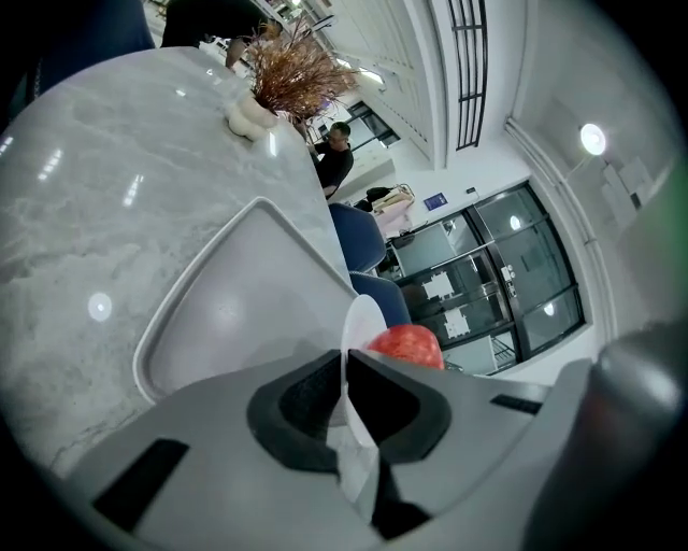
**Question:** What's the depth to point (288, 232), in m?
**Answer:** 0.259

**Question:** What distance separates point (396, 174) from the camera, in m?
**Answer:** 3.471

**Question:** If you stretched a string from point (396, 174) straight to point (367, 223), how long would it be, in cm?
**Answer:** 357.0

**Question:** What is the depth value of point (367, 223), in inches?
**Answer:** 32.6

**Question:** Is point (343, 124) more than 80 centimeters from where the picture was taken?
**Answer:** Yes.

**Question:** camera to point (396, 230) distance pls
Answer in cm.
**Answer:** 304.6

